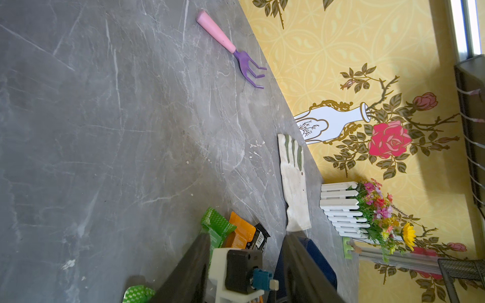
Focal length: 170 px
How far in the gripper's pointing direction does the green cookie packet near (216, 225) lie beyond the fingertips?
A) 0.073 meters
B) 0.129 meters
B)
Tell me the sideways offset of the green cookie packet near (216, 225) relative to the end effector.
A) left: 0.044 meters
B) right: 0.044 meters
A)
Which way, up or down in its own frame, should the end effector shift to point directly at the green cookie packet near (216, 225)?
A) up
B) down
B)
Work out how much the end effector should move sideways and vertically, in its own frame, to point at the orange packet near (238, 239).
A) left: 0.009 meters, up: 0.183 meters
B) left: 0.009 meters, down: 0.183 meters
B)
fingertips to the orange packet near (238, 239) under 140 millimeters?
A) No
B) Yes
A)
